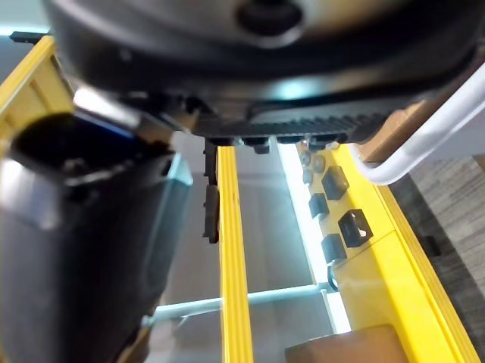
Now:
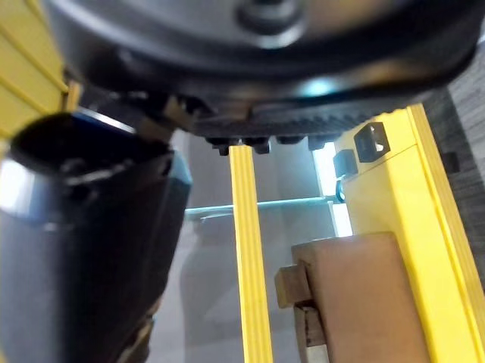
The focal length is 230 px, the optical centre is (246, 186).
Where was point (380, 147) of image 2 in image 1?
[363, 233]
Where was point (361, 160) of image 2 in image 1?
[348, 245]
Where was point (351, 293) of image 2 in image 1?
out of view
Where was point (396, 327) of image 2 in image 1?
out of view
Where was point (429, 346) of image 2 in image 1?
out of view
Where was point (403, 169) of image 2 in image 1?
[387, 255]
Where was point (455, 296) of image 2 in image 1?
out of view
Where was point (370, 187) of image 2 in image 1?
[360, 274]
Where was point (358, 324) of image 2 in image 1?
out of view
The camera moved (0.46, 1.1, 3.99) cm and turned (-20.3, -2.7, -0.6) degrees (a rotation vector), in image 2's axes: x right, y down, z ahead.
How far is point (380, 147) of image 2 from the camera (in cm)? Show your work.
In image 1: (363, 233)
Lens distortion: small
With the camera's turn undone = (363, 233) rotated by (20.3, 2.7, 0.6) degrees = (376, 152)
Shift in y = 152 - 147 = 5 px, too small to triangulate
Depth by eye: about 75.0 cm
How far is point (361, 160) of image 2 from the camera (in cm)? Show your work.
In image 1: (348, 245)
Lens distortion: small
With the camera's turn undone = (348, 245) rotated by (20.3, 2.7, 0.6) degrees = (358, 164)
Shift in y = 164 - 160 = 4 px, too small to triangulate
Depth by eye: about 86.3 cm
